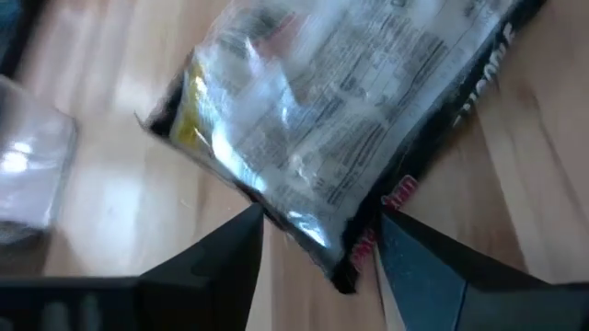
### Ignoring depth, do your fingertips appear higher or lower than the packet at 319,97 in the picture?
The fingertips are lower in the picture.

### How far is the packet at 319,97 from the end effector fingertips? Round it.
About 4 centimeters straight-line.

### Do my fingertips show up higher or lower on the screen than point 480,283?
The fingertips are higher in the picture.

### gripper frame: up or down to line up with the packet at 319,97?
Move up.

